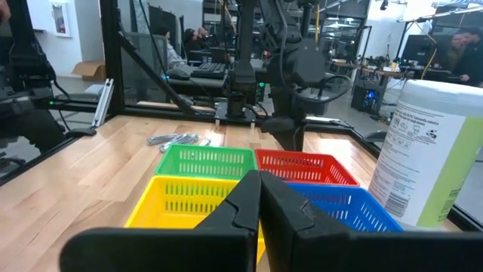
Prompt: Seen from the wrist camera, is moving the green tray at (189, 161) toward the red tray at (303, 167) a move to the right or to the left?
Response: right

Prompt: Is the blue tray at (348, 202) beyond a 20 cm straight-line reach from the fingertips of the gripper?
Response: Yes.

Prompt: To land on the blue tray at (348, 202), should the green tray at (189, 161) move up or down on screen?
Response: down

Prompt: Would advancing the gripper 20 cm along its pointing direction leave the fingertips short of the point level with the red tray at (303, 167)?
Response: Yes.

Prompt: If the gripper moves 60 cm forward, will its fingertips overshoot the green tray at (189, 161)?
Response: Yes.

